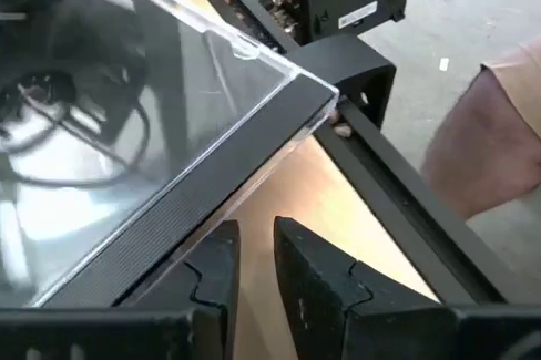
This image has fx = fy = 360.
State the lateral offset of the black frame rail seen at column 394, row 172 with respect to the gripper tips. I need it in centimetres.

Right by 4.5 cm.

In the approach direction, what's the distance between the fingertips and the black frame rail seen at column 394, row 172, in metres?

0.010 m.

